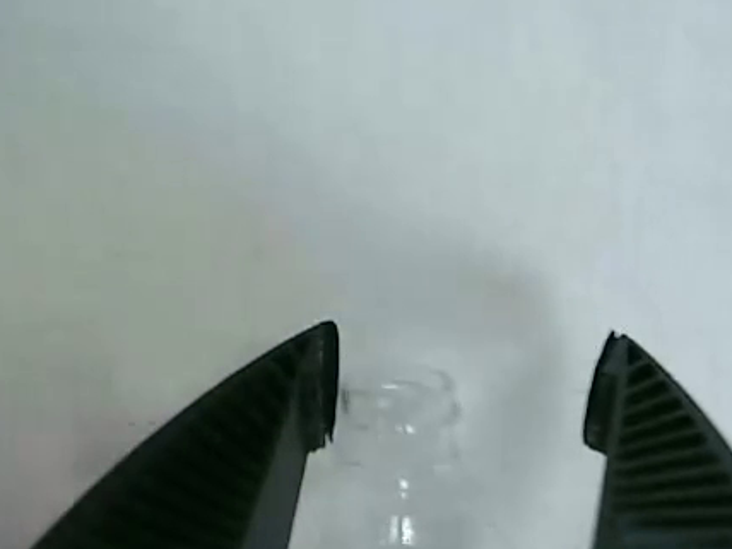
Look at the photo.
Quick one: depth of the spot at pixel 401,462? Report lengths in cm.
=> Somewhere near 15.8 centimetres.
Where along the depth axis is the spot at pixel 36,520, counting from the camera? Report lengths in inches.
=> Close to 6.5 inches.
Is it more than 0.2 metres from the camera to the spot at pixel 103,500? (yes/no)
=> no
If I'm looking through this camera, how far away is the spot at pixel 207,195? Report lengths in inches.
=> It's about 6.0 inches away.
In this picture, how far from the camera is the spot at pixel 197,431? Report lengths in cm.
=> Around 10.7 centimetres.
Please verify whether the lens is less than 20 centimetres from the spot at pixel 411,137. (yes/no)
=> yes
